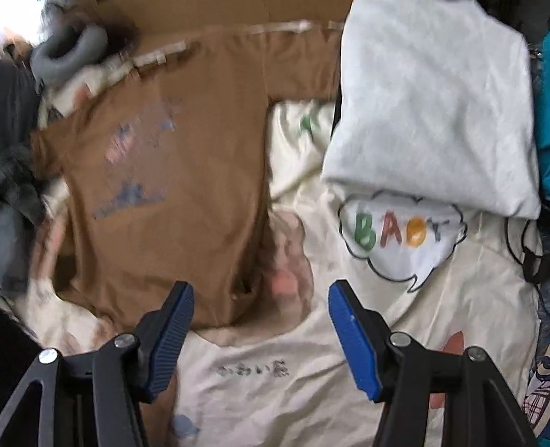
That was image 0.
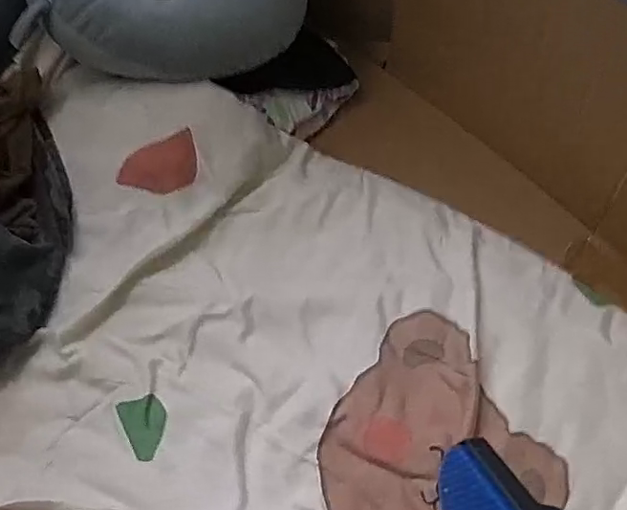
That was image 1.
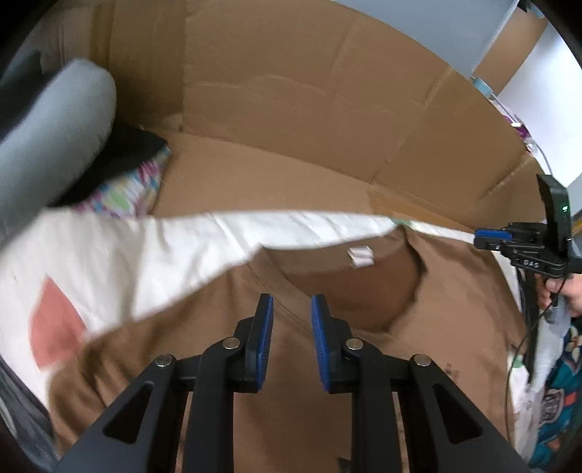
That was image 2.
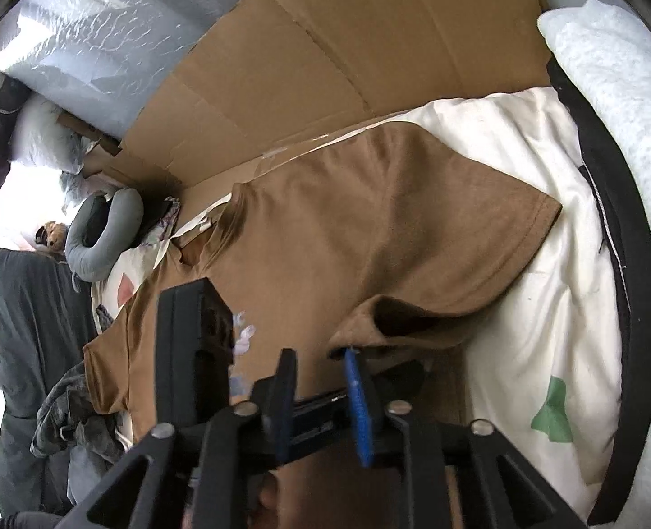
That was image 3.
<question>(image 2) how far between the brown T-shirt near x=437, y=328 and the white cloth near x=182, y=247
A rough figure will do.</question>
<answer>0.31 meters</answer>
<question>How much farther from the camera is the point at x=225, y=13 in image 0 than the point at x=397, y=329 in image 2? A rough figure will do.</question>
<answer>0.32 meters</answer>
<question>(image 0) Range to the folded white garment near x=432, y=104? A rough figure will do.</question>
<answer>0.26 meters</answer>
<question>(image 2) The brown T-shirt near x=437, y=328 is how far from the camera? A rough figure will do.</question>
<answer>0.24 meters</answer>
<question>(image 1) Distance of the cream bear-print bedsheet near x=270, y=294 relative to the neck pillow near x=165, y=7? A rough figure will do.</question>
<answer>0.27 meters</answer>
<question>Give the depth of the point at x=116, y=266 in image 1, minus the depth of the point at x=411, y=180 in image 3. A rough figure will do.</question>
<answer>0.27 meters</answer>
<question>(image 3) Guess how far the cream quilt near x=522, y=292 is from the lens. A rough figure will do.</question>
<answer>0.14 meters</answer>
